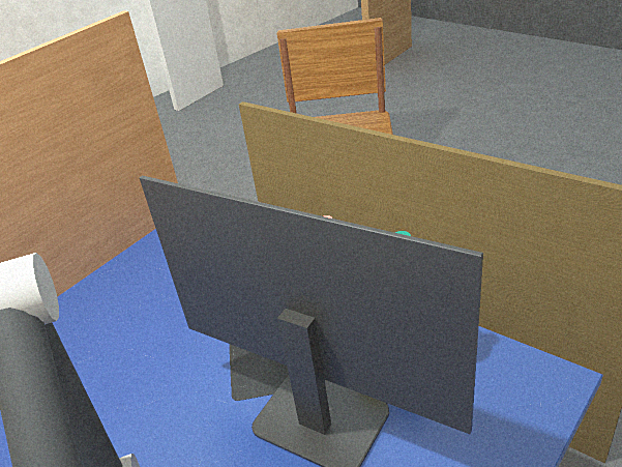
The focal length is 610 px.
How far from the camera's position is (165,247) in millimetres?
1064

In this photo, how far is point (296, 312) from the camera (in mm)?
971

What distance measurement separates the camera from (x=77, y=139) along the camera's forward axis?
1.450 m

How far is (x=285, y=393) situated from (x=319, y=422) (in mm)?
122

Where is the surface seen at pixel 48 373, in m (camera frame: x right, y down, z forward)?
(-0.297, 0.158, 0.677)

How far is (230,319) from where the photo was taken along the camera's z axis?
108.9cm

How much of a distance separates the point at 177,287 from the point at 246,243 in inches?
9.68

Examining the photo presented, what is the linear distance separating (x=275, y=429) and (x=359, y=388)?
0.211 m

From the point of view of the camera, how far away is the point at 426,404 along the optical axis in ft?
3.081

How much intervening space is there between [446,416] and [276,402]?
0.363 m

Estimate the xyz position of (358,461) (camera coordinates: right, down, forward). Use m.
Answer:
(0.082, 0.391, 1.047)

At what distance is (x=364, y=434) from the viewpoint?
108.9 cm

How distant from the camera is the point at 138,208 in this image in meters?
1.657

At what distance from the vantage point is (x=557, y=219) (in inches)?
55.59

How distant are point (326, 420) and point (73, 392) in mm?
462

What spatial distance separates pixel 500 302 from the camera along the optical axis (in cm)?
165.4

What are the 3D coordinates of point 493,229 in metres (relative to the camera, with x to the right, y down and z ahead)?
(0.451, -0.010, 1.539)
